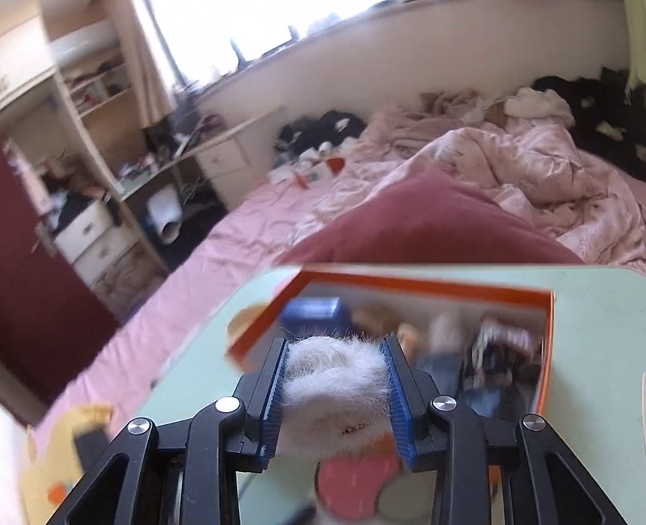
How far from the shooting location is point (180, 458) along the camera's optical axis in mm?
62

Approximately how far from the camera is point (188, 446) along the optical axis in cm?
5.9

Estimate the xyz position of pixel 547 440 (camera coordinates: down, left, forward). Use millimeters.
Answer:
(47, -58, 51)

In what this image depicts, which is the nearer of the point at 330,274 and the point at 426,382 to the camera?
the point at 426,382

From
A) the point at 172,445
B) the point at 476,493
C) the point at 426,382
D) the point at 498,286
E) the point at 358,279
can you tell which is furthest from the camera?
the point at 358,279

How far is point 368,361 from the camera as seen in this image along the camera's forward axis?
11.2 cm

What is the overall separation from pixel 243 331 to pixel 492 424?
225 mm

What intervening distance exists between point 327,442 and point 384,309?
176 mm

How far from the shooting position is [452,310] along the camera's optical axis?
9.17 inches

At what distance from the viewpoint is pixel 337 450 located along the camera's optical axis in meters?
0.113

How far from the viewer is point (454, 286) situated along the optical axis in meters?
0.223

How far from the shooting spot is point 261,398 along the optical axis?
0.084 metres

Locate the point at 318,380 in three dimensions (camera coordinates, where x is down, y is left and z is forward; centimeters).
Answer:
(4.3, 0.2, 10.5)

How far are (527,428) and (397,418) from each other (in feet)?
0.131

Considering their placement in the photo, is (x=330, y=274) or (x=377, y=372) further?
(x=330, y=274)

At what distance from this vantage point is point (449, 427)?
65mm

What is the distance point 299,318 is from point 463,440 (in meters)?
0.200

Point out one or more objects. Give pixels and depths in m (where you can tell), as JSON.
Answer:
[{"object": "orange box", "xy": [433, 284]}, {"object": "worktop", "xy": [625, 328]}, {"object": "white fluffy toy", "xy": [334, 392], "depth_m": 0.101}]
